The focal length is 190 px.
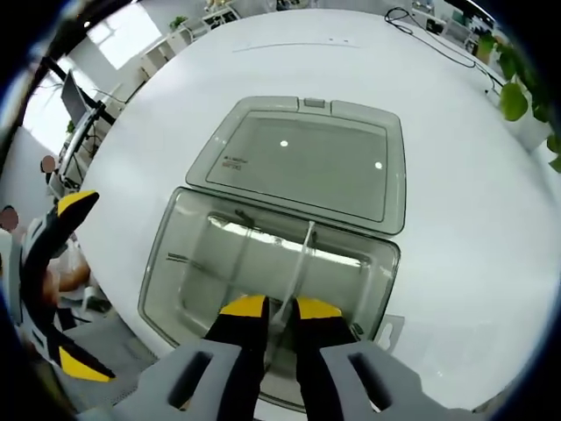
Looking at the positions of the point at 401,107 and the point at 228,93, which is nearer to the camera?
the point at 401,107

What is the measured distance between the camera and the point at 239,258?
14.9cm

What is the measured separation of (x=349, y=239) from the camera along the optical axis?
109 mm

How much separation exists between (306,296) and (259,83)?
0.28 m

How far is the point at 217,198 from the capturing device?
13.1cm

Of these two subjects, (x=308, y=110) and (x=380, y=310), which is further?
(x=308, y=110)

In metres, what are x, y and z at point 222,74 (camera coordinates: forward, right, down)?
(0.268, -0.113, -0.271)

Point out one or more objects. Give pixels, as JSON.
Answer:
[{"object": "open clear plastic box", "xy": [180, 264]}, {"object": "thin clear divider", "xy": [302, 250]}]

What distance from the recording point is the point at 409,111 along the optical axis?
159mm

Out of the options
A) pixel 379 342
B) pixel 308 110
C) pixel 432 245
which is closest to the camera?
pixel 379 342

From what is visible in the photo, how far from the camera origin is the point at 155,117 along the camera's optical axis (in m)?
0.28

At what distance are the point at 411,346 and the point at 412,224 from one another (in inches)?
4.12

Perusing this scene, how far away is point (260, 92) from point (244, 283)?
9.35 inches

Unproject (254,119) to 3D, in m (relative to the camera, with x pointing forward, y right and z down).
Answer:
(0.164, -0.026, -0.093)

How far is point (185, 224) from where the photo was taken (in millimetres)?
144

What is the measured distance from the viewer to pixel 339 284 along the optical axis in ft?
0.41

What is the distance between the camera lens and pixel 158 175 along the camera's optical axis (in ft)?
0.69

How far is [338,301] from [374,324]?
0.05 meters
